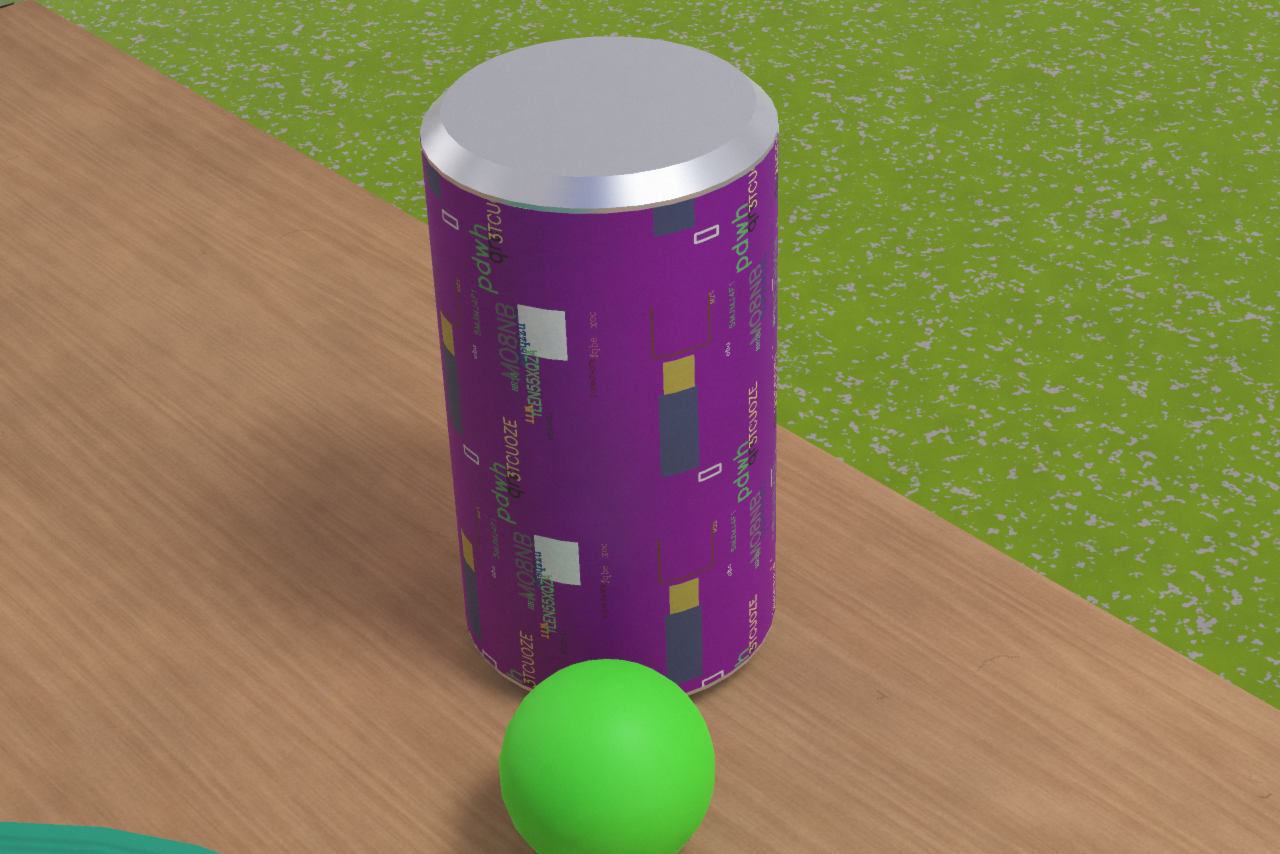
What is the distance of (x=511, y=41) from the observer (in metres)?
2.702

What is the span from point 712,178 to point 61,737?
0.588 ft

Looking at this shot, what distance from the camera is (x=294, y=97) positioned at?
2.589 meters

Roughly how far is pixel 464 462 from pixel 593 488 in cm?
3.1

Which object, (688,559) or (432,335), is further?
(432,335)

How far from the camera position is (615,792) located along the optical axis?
0.383m

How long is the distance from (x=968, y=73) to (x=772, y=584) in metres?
2.212

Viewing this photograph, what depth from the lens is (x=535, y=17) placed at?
276.0 cm

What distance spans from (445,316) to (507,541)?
47 millimetres

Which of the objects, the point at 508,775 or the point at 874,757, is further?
the point at 874,757

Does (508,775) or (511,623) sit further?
(511,623)

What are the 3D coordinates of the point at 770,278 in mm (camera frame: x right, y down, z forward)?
(24, -28, 409)

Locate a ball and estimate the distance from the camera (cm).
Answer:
(607,762), 38.3 cm

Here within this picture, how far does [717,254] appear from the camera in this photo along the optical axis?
1.276 ft

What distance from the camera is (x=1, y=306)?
23.04 inches

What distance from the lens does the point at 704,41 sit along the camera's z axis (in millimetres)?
2685

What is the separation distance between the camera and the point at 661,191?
37.7cm

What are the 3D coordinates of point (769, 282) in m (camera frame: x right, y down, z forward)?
(0.024, -0.027, 0.409)
